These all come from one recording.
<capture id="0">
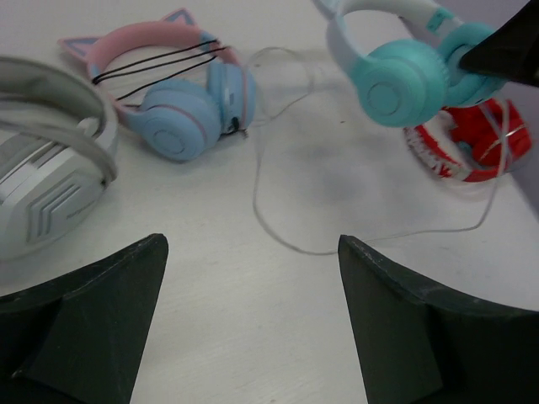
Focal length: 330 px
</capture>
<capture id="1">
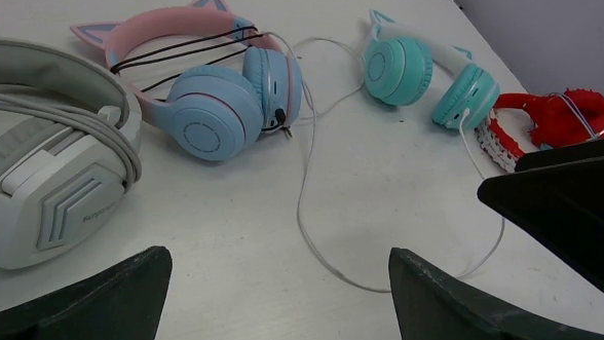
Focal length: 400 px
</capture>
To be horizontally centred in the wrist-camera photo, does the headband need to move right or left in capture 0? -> left
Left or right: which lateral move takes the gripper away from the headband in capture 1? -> right
